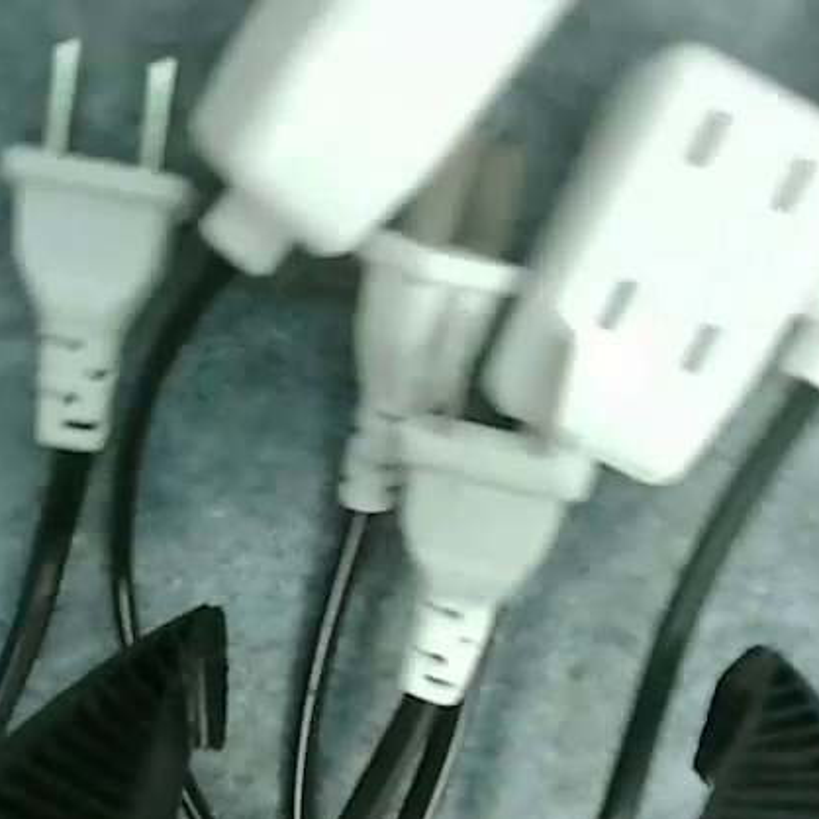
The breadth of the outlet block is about 3.1 cm.
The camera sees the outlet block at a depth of 10.6 cm.
